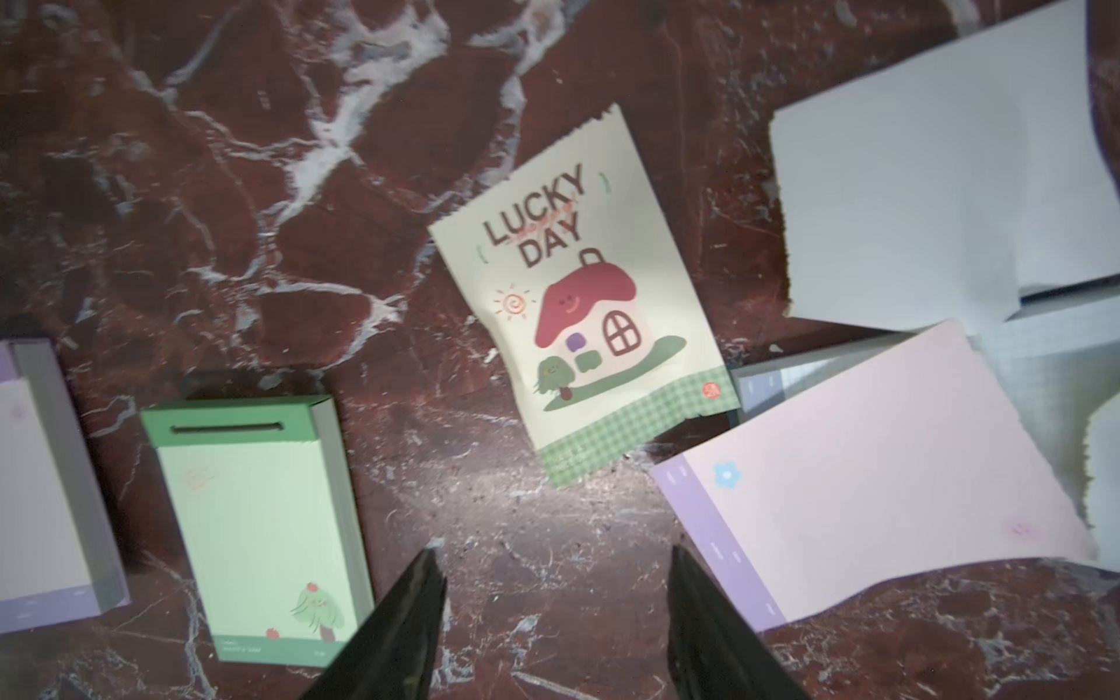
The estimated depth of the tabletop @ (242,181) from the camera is 18 centimetres.
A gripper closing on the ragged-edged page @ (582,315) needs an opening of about 9 centimetres.
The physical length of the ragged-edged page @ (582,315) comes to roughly 12 centimetres.
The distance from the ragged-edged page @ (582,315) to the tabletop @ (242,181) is 17 centimetres.
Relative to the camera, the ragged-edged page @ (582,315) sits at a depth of 18 centimetres.
